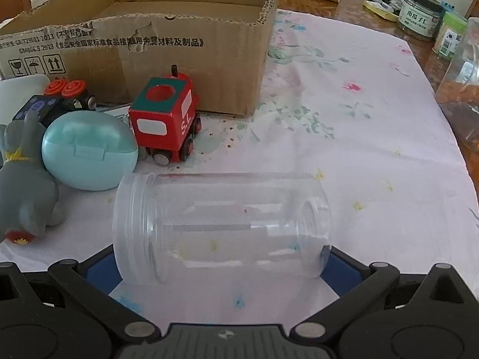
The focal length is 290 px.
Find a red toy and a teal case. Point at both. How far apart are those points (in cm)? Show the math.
Red toy: pixel (165, 120), depth: about 15.0 cm
Teal case: pixel (90, 150), depth: about 14.6 cm
Offset in the image plane: about 4.5 cm
Depth offset = 15.0 - 14.6 = 0.4 cm
Total distance = sqrt(offset in the image plane^2 + depth offset^2) = sqrt(4.5^2 + 0.4^2) = 4.5 cm
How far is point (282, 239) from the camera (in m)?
0.120
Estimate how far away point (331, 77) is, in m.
0.256
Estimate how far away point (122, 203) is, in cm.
10.7
